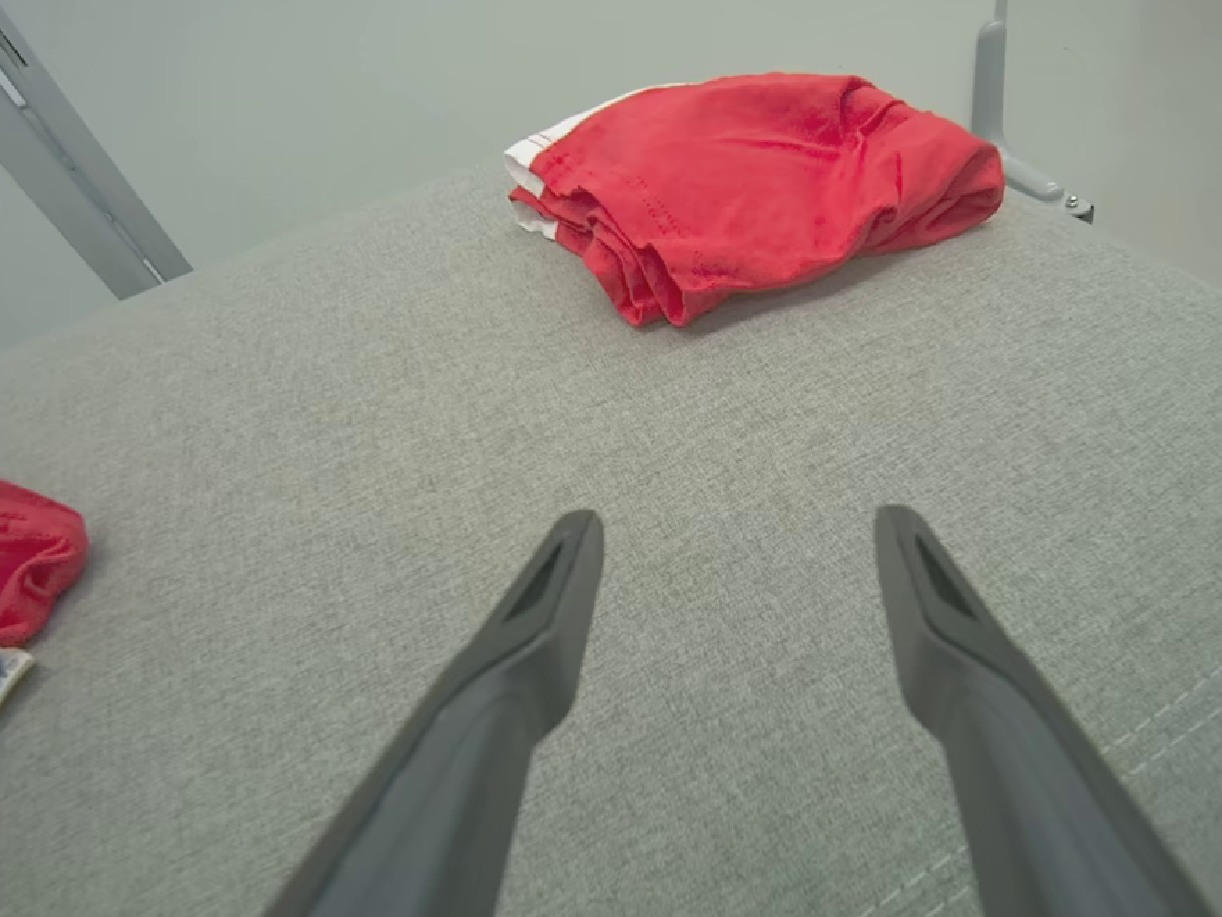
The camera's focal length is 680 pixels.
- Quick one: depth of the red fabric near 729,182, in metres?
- The red fabric near 729,182 sits about 0.254 metres away.
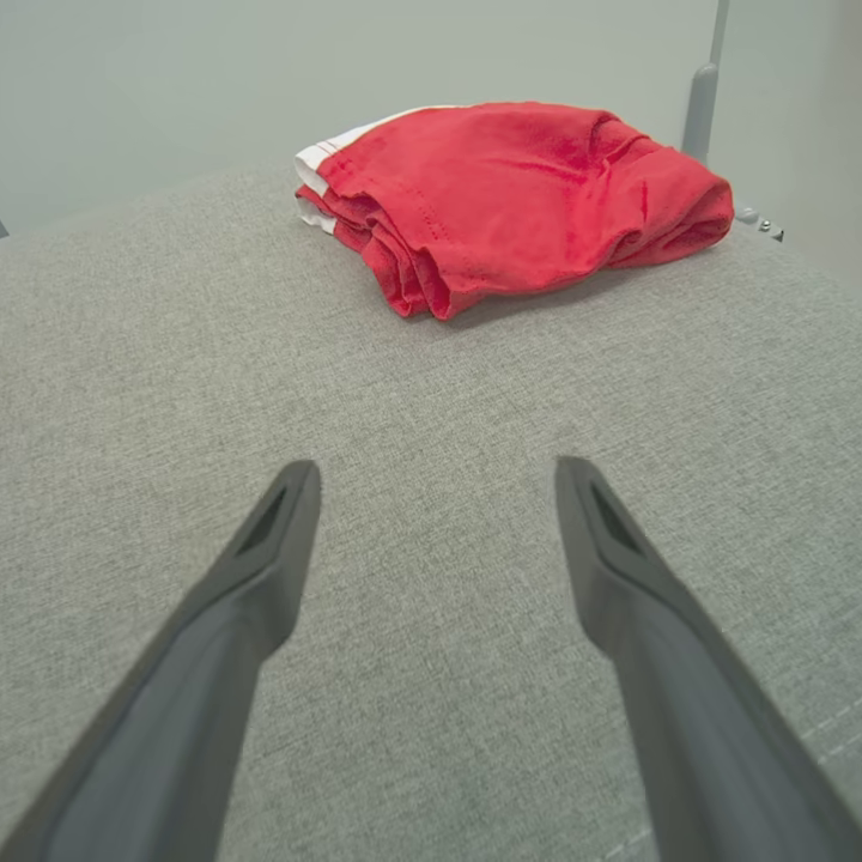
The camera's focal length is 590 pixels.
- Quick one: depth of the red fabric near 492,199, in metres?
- The red fabric near 492,199 sits about 0.250 metres away.
